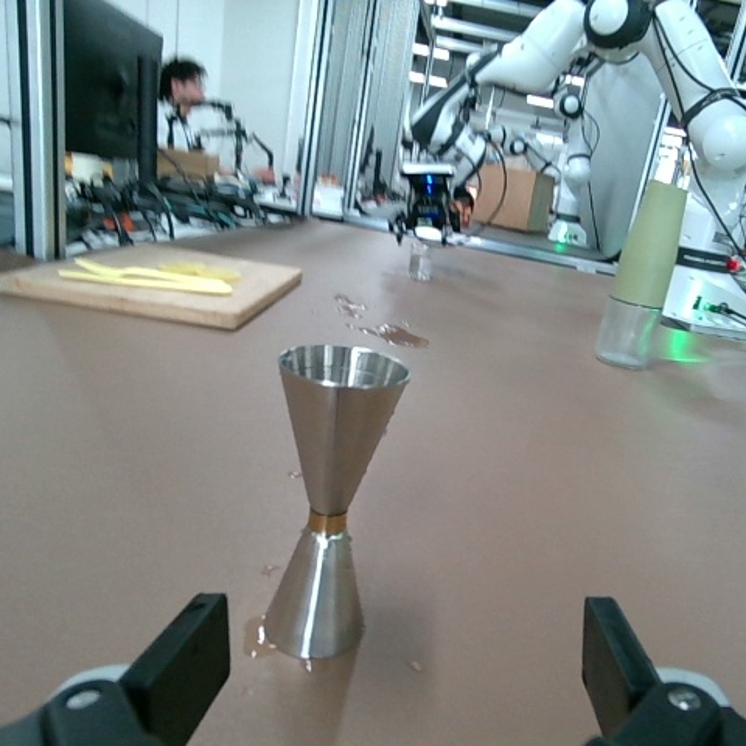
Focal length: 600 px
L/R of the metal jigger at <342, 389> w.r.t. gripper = left
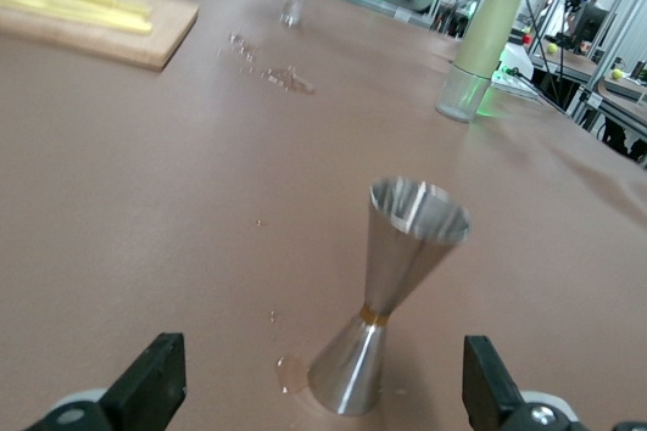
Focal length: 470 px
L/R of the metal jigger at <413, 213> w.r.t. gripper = right
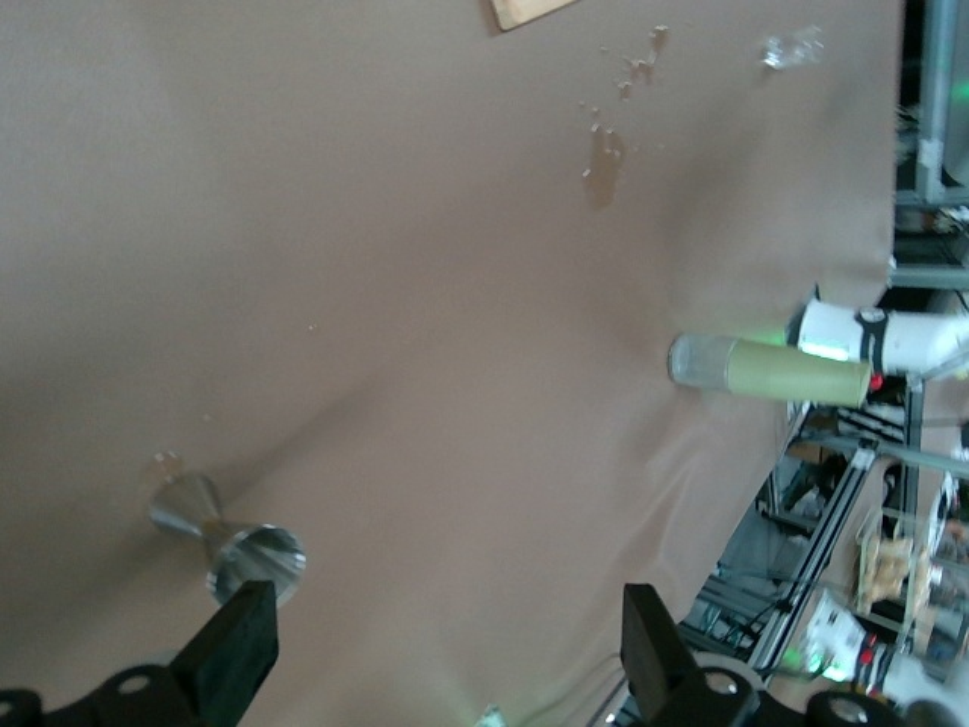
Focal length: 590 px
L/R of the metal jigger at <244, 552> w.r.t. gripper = left
